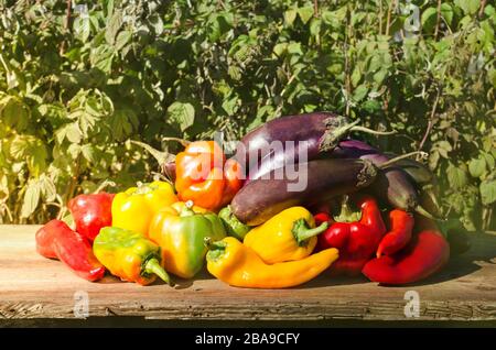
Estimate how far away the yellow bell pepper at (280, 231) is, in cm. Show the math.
Endpoints: (263, 261), (326, 223)
True size ≈ 19.3 cm
Size in the image = √((326 − 263)² + (261 − 223)²) = 74 px
Focal length ≈ 860 px
Distance from the camera = focal length × true size / size in the image = 860 × 19.3 / 74 = 224.3 cm
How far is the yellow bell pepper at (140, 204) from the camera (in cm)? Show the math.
Endpoints: (112, 200), (178, 200)
True size ≈ 18.6 cm
Size in the image = 178 − 112 = 66 px
Distance from the camera = focal length × true size / size in the image = 860 × 18.6 / 66 = 242.4 cm
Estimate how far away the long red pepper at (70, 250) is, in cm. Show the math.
Endpoints: (36, 232), (105, 270)
True size ≈ 22.1 cm
Size in the image = √((105 − 36)² + (270 − 232)²) = 79 px
Distance from the camera = focal length × true size / size in the image = 860 × 22.1 / 79 = 240.6 cm
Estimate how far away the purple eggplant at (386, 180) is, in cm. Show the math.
Endpoints: (341, 140), (418, 204)
True size ≈ 27.8 cm
Size in the image = √((418 − 341)² + (204 − 140)²) = 100 px
Distance from the camera = focal length × true size / size in the image = 860 × 27.8 / 100 = 239.1 cm
